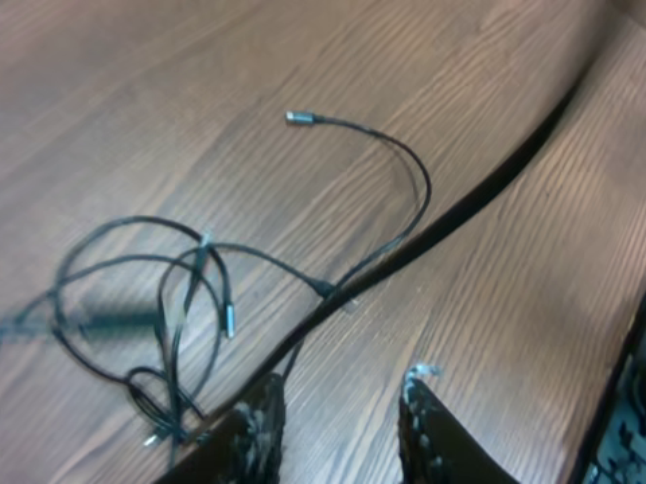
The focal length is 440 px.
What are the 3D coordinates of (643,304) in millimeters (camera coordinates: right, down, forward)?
(381, 74, 492)

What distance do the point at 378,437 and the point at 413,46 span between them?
18.16 inches

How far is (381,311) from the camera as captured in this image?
16.86 inches

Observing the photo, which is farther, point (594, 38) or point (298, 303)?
point (594, 38)

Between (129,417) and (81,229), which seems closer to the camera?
(129,417)

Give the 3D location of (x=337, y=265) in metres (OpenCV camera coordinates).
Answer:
(0.015, 0.023, 0.434)

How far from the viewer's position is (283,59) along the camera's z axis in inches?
19.74

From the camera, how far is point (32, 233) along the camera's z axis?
387mm

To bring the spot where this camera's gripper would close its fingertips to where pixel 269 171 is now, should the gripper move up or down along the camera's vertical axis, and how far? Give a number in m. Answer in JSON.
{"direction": "up", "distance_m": 0.106}

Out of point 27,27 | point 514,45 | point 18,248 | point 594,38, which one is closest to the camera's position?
point 18,248

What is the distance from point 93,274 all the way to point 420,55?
448 mm

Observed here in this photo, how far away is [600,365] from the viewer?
18.10 inches

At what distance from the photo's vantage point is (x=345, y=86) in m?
0.51

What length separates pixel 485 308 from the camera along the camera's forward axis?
1.486 feet

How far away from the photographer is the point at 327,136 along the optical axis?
0.48 meters

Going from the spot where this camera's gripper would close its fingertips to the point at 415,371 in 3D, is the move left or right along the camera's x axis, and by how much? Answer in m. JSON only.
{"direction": "right", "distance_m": 0.084}

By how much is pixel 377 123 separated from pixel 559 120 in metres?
0.26

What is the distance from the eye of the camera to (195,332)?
387 mm

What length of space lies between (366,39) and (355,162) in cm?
17.6

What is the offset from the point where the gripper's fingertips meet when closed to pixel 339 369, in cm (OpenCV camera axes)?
(1.1, 8.3, 30.7)

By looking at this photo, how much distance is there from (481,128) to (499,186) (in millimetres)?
79

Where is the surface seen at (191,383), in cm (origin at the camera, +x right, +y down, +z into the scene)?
(-10.9, 11.9, 37.3)

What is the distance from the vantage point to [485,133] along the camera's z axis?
53.0cm

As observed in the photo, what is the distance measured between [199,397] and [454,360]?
0.788 ft

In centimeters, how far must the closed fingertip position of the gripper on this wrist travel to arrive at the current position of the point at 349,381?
32.0

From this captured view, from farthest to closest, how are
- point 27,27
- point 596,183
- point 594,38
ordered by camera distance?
point 594,38 → point 596,183 → point 27,27

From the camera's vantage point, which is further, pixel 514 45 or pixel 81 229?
pixel 514 45
